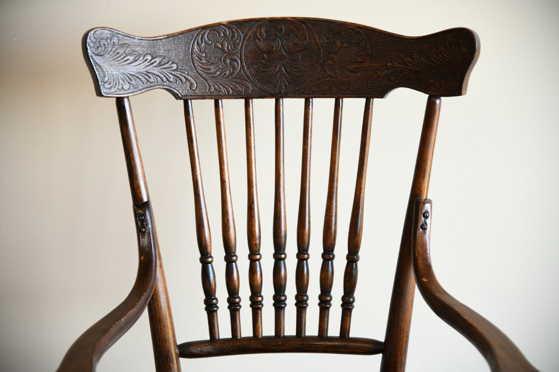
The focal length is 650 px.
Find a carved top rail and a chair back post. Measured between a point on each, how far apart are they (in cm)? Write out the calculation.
Carved top rail: pixel (281, 60), depth ≈ 87.2 cm
Chair back post: pixel (159, 294), depth ≈ 85.8 cm
Difference in the image plane ≈ 35.1 cm
Depth difference = 87.2 − 85.8 = 1.4 cm
Distance = √(difference in the image plane² + depth difference²) = √(35.1² + 1.4²) = 35.1 cm
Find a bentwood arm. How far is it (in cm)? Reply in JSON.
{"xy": [457, 309], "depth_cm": 74.2}
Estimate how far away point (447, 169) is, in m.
1.129
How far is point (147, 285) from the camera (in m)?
0.804
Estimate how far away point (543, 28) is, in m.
1.072
